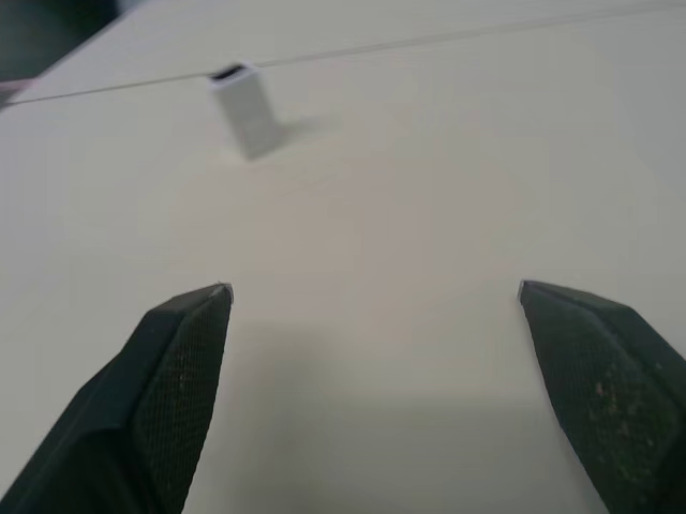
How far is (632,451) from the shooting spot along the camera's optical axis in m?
0.06

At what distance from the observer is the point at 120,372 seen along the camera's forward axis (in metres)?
0.06

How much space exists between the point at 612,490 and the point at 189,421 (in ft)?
0.23

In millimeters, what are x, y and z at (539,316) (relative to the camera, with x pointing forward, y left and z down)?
(91, -43, 13)

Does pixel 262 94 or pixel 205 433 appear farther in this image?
pixel 262 94

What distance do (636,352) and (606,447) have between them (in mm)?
17

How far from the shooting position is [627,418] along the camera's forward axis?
0.06 metres

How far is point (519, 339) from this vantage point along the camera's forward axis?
0.10 m

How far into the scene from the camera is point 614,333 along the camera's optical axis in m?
0.07

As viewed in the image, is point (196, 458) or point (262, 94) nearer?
point (196, 458)

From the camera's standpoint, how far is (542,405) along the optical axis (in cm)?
9.2

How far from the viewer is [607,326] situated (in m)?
0.07

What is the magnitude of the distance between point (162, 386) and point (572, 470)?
0.08 m

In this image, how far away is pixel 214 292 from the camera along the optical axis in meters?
0.09

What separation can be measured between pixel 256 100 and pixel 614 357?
0.15 m

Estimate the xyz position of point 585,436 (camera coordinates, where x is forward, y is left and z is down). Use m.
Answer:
(0.073, -0.042, 0.031)

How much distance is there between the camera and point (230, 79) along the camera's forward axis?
165 millimetres

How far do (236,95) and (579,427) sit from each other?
0.514ft

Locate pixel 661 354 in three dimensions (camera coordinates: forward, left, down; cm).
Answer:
(6.3, -4.8, 1.5)

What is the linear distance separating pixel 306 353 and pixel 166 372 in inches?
1.71
